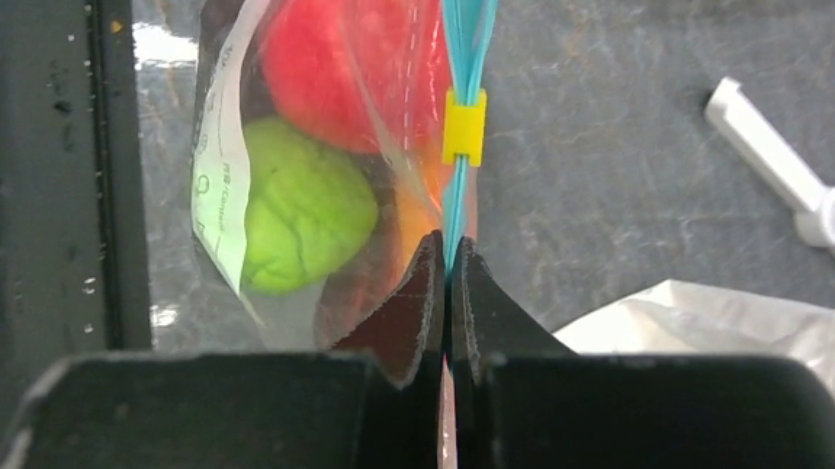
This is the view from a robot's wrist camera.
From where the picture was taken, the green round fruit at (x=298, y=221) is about 19.4 cm away.
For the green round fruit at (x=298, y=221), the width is 4.4 cm.
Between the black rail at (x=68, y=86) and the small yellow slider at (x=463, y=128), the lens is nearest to the small yellow slider.
